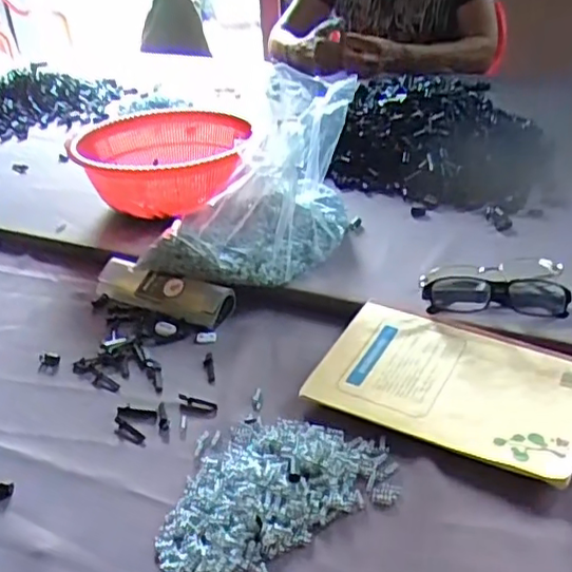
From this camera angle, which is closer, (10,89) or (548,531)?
(548,531)

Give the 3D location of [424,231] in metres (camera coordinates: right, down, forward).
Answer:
(0.164, -0.064, 0.789)

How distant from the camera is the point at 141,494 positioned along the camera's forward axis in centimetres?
47.8

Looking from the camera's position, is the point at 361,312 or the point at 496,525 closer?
the point at 496,525

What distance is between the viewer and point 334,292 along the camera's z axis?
27.16 inches

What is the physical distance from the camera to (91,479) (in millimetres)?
493

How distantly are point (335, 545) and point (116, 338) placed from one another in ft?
1.036

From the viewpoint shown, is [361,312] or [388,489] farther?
[361,312]

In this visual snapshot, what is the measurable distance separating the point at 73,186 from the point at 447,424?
665 mm

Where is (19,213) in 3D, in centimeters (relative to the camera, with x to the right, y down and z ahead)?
(-36.8, -10.0, 91.2)

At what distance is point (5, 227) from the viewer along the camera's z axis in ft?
2.883

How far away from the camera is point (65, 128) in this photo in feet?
4.172

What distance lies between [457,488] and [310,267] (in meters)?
0.305

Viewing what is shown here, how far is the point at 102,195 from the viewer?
2.733ft

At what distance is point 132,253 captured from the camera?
78.4cm

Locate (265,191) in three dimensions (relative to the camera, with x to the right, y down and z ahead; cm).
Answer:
(-2.2, -10.2, 72.2)

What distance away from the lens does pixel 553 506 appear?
0.444m

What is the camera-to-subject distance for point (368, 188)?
89.6 cm

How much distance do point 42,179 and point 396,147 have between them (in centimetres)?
53.6

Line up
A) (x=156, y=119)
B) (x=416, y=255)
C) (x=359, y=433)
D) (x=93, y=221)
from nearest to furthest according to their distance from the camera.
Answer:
(x=359, y=433), (x=416, y=255), (x=93, y=221), (x=156, y=119)

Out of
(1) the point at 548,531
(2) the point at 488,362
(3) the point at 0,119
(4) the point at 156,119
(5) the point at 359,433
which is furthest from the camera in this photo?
(3) the point at 0,119

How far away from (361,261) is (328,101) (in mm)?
176

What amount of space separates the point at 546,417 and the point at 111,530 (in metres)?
0.328
